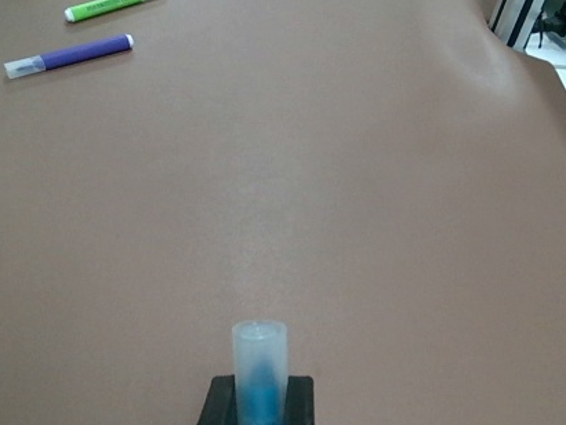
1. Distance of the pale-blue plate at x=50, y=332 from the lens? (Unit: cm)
Pale-blue plate not visible.
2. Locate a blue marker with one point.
x=258, y=410
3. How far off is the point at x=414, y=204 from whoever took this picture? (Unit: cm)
45.7
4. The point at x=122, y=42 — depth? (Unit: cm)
57.6
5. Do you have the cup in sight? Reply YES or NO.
NO.
